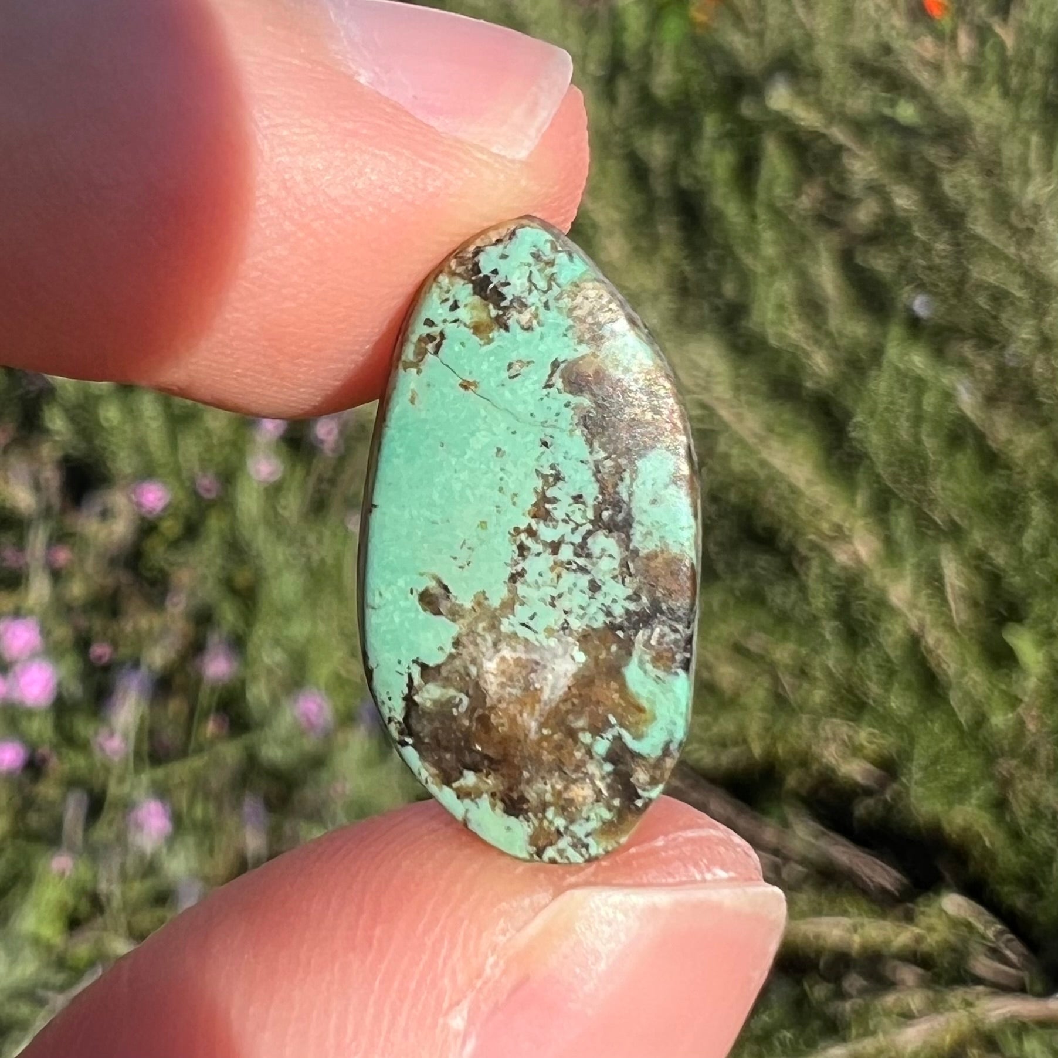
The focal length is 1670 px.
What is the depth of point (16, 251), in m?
0.07
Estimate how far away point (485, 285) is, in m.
0.07
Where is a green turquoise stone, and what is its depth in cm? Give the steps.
Position in the image: (529, 551)
Edges: (518, 223), (545, 858)
Size in pixels = √((545 − 518)² + (858 − 223)²) = 636 px
Real size ≈ 2.6 cm
Distance from the camera = focal length × real size / size in pixels = 1670 × 2.6 / 636 = 6.8 cm
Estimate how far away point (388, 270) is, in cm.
7.5
